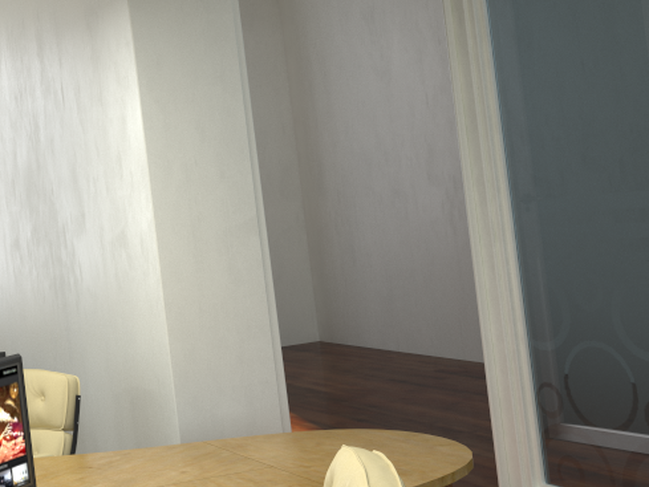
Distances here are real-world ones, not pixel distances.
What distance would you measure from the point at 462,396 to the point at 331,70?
4475 mm

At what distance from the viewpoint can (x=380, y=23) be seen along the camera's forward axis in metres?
12.2

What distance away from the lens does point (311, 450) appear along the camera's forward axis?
4780 mm

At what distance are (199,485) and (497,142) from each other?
2.81m

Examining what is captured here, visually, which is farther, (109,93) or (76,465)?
(109,93)

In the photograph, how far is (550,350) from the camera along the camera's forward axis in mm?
6310

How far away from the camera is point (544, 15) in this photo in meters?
6.03

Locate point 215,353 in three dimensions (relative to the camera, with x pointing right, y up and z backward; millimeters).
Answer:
(-511, -530, -5750)

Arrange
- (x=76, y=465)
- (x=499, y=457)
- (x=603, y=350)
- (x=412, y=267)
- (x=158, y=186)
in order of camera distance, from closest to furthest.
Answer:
(x=76, y=465)
(x=158, y=186)
(x=603, y=350)
(x=499, y=457)
(x=412, y=267)

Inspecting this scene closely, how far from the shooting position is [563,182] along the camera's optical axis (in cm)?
607

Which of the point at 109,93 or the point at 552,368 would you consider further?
the point at 552,368

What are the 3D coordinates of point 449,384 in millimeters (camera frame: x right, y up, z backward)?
(979, -1163, -10508)

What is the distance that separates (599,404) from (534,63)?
163cm

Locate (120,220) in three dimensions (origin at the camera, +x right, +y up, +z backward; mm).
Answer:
(-1013, 110, -5980)

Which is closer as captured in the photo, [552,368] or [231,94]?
[231,94]

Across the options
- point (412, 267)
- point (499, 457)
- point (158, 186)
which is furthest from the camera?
point (412, 267)

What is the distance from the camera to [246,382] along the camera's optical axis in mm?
5828

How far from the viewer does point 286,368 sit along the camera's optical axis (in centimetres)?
1209

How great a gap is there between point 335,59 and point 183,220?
756cm

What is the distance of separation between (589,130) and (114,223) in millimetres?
2255

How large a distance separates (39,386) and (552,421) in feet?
8.33

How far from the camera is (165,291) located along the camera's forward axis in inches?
221

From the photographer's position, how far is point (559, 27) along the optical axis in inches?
235
